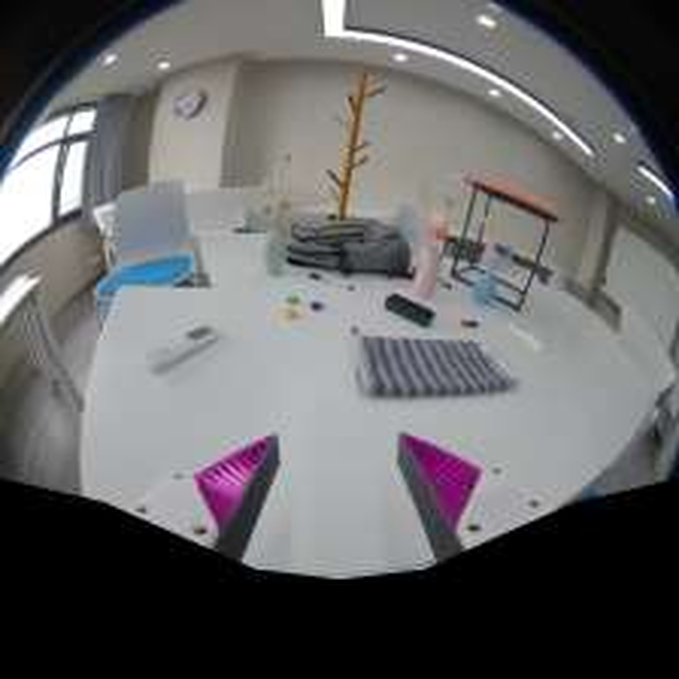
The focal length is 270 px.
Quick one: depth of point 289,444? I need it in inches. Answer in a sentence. The range from the camera to point 289,444 is 13.0 in.
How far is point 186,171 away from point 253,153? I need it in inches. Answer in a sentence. The segment joining point 186,171 and point 253,153 has a length of 29.2 in.
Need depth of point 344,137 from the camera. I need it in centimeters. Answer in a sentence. Seen from the camera, point 344,137 lies at a depth of 216.4 cm.
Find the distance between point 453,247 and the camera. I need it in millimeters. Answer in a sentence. Point 453,247 appears at a camera distance of 2664 mm.
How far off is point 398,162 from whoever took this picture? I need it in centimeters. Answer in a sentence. Point 398,162 is at a depth of 233.9 cm.
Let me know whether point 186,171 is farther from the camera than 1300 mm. yes
